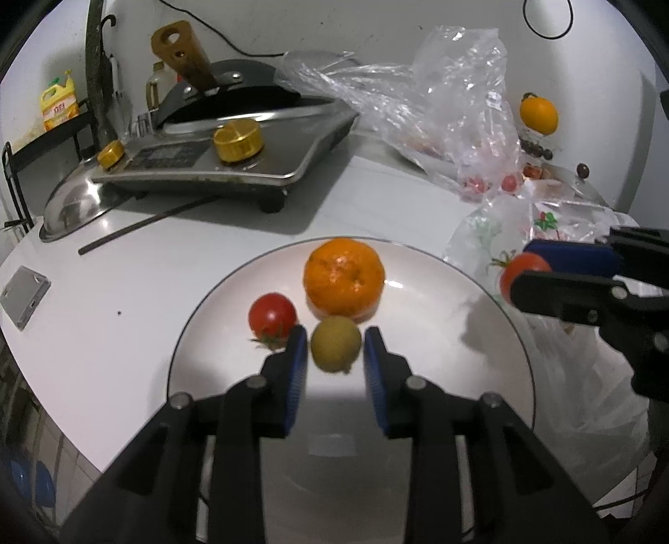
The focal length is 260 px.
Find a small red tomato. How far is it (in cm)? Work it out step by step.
Location: (272, 316)
Edge pixels: (259, 342), (284, 295)
Span in pixels = √((284 - 259)² + (342 - 295)²) = 53 px
Real span ≈ 2.7 cm
Depth = focal length · real span / span in pixels = 260 · 2.7 / 53 = 13.2 cm
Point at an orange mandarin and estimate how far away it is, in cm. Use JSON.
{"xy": [344, 277], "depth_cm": 12.6}
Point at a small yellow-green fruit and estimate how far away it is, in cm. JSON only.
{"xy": [335, 349], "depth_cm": 11.0}
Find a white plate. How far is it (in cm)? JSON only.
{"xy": [439, 318], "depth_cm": 14.8}
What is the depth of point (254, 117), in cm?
23.9
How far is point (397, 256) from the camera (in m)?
0.164
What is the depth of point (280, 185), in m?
0.173
